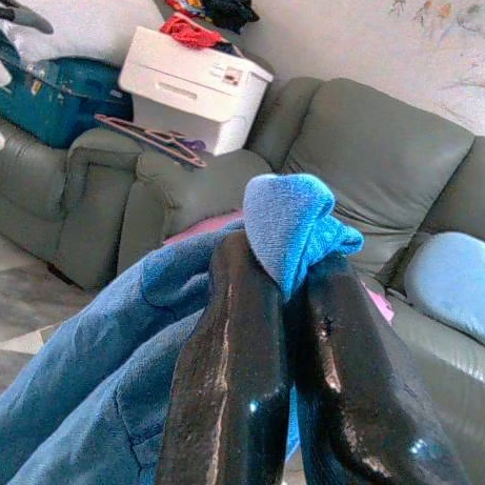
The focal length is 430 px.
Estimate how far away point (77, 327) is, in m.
0.127
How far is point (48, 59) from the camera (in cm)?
112.9
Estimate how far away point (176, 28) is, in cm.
116.6
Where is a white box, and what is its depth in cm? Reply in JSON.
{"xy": [203, 95], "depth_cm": 114.6}
